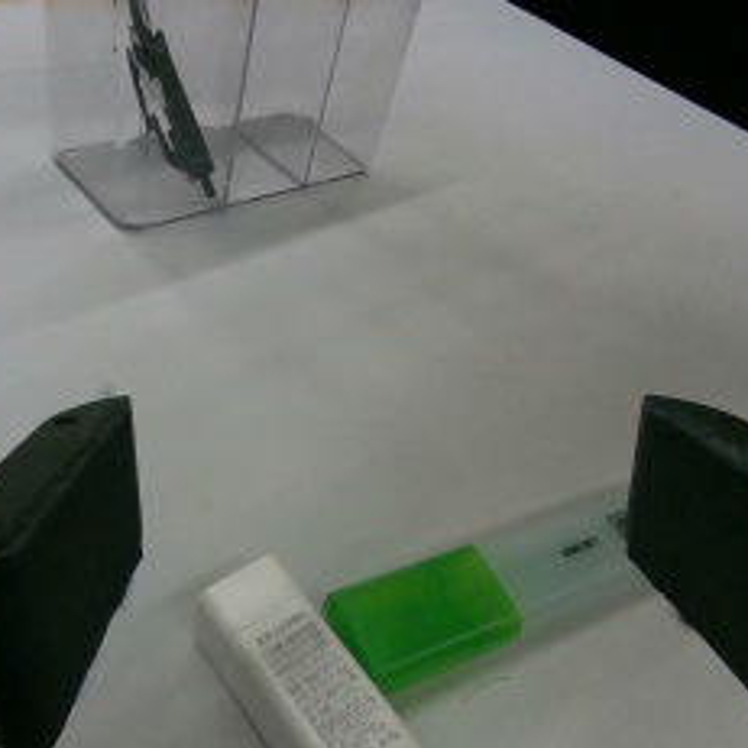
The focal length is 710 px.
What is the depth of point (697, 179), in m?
0.41
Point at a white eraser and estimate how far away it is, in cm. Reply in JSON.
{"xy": [299, 671], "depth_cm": 13.4}
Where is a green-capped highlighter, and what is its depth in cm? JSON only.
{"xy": [429, 610], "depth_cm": 15.6}
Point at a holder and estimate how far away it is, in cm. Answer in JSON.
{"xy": [293, 98], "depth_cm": 25.9}
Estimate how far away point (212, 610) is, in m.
0.14
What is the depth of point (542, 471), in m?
0.22
